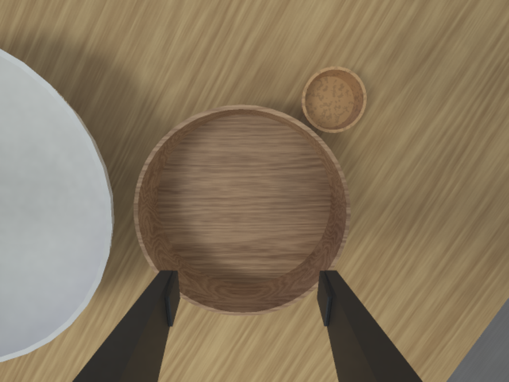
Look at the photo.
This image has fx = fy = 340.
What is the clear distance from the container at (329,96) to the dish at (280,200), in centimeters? 0.5
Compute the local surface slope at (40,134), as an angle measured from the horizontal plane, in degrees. 12
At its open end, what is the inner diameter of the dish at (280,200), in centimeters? 12.0
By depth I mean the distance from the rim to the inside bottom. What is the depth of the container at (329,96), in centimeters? 1.5
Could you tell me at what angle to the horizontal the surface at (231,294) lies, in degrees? 88
